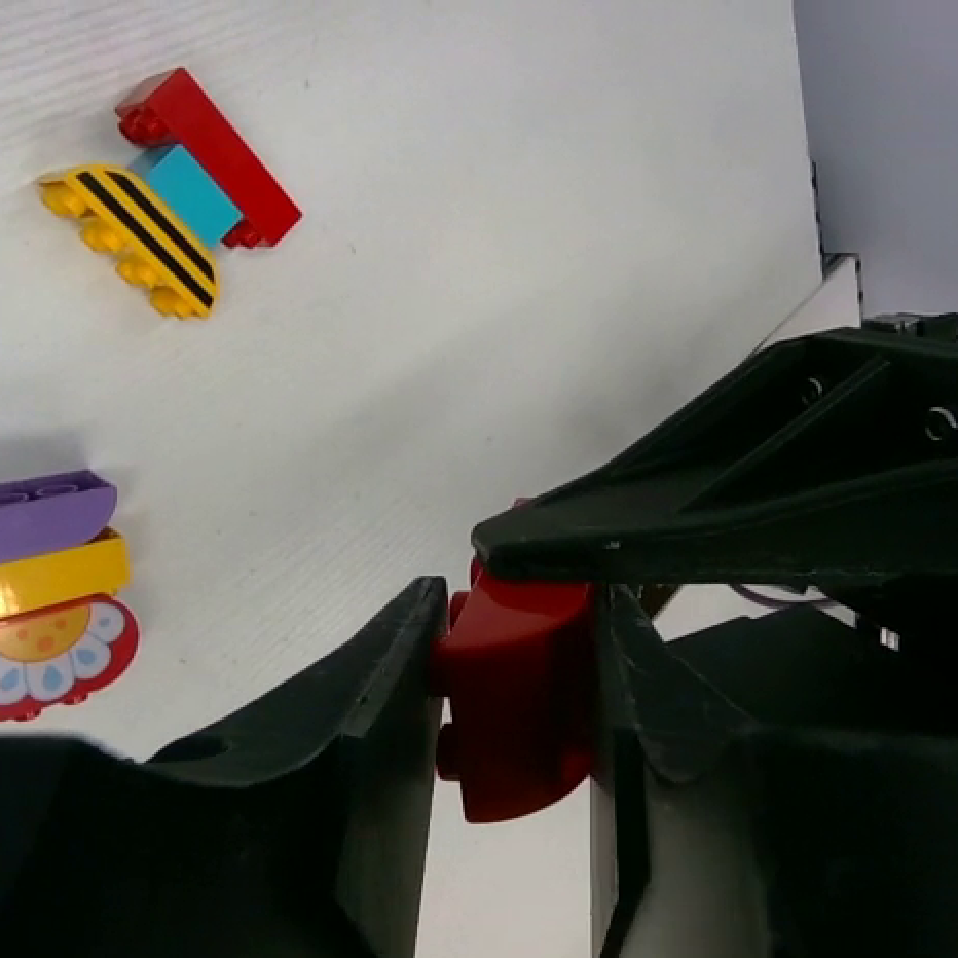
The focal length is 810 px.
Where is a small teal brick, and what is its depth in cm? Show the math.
Location: (171, 173)
Opposite edges: (171, 207), (206, 172)
Size in pixels = √((206 − 171)² + (207 − 172)²) = 49 px
Actual size ≈ 1.8 cm
Distance from the camera = focal length × actual size / size in pixels = 810 × 1.8 / 49 = 29.8 cm
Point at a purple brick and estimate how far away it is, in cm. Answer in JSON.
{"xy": [3, 523], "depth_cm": 26.3}
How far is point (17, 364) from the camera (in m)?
0.281
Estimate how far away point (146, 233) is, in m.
0.272
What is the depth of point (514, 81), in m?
0.402
